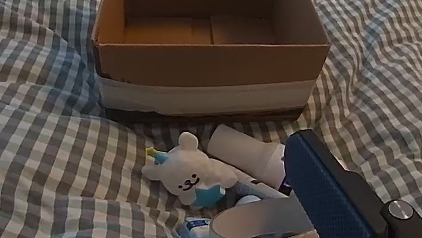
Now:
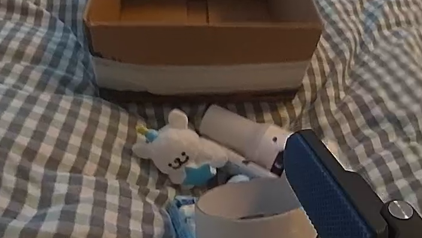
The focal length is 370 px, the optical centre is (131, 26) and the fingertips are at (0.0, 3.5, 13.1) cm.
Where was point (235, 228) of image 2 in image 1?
out of view
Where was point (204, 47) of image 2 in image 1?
[211, 67]
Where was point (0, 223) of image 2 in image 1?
out of view
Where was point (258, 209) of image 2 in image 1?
[269, 230]
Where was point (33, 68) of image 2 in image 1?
[39, 88]
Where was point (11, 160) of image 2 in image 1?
[21, 185]
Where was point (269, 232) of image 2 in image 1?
out of view
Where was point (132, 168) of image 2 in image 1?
[142, 190]
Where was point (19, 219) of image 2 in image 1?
out of view
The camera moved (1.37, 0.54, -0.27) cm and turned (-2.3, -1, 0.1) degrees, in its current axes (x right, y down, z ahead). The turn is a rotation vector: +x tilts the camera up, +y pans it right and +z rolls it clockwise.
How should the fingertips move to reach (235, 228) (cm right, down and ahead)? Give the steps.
In image 1: out of view, so can't triangulate
Depth by eye ≈ 18.9 cm
Right of the camera ≈ 6.2 cm
Down from the camera ≈ 11.9 cm
Offset = (right, down, depth) − fingertips = (6.2, 11.9, 18.9) − (0.0, 3.5, 13.1) = (6.2, 8.4, 5.8) cm
Would the fingertips close on that exact spot? no
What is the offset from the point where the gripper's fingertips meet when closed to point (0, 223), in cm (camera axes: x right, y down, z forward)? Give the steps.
In image 1: out of view, so can't triangulate
Depth by eye ≈ 18.4 cm
Right of the camera ≈ -7.6 cm
Down from the camera ≈ 11.5 cm
Offset = (right, down, depth) − fingertips = (-7.6, 11.5, 18.4) − (0.0, 3.5, 13.1) = (-7.6, 8.0, 5.3) cm
Would the fingertips close on that exact spot? no
